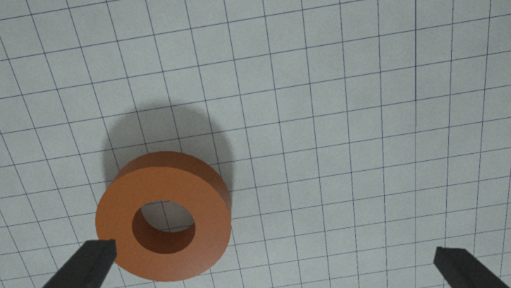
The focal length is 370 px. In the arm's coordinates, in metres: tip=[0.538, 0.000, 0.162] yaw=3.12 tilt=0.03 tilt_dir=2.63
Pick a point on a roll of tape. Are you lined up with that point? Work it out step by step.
Roll of tape: at (154, 243)
Spot straight below the gripper: (257, 136)
Gap right in the picture: about -0.054 m
Gap up in the picture: about -0.057 m
Picture right, in the arm's axes = (cos(yaw), sin(yaw)) = (cos(3.12), sin(3.12)) = (-1.000, 0.022)
Picture up, in the arm's axes = (-sin(yaw), cos(yaw)) = (-0.022, -1.000)
Move = gap right * picture right + gap up * picture up = -0.054 * (-1.000, 0.022) + (-0.057) * (-0.022, -1.000) = (0.055, 0.056) m
Target = tip + move = (0.538, 0.000) + (0.055, 0.056) = (0.593, 0.056) m
Length of the move = sqrt(0.055^2 + 0.056^2) = 0.078 m
Lined up (within 0.02 m)? 0.078 >= 0.02, so no
